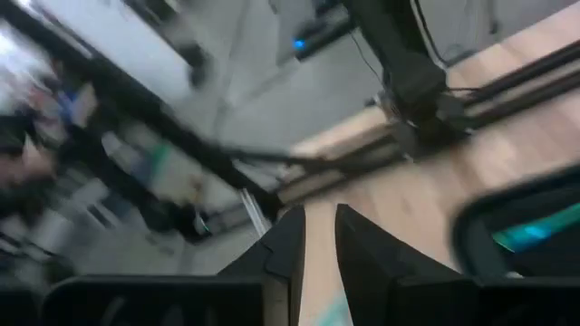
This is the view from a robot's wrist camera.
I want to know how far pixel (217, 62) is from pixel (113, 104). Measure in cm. 406.8 cm
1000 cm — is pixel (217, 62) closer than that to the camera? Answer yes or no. yes
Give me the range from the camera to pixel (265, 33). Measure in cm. 367.2 cm
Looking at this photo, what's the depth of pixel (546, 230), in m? 0.365 m
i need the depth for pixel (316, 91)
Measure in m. 2.375 m
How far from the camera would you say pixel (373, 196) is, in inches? 21.8 in
